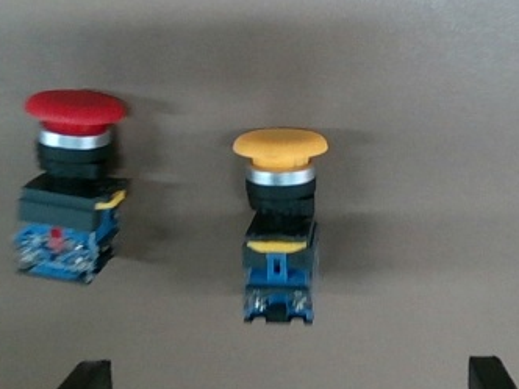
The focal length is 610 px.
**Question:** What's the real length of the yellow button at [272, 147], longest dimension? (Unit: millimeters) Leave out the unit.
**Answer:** 38

